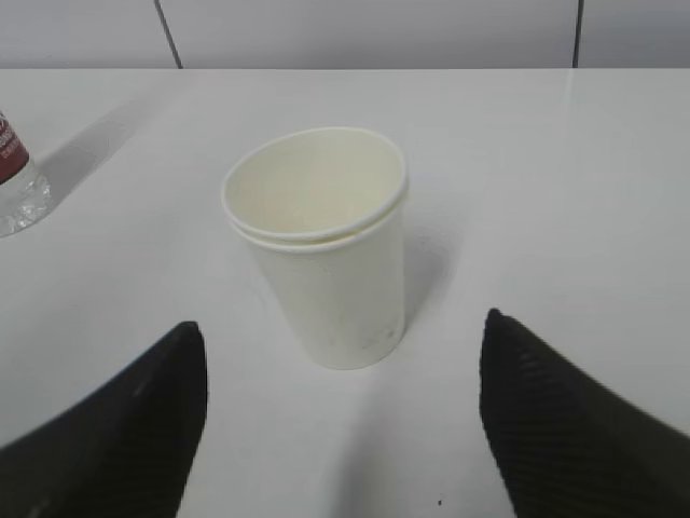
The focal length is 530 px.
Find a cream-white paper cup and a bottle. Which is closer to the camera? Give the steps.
Cream-white paper cup: pixel (315, 200), depth ≈ 24.0 cm
Bottle: pixel (25, 189), depth ≈ 37.2 cm
Comparison: 24.0 < 37.2
Answer: cream-white paper cup
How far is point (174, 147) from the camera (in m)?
0.439
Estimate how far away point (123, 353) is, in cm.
27.3
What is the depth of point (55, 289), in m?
0.322
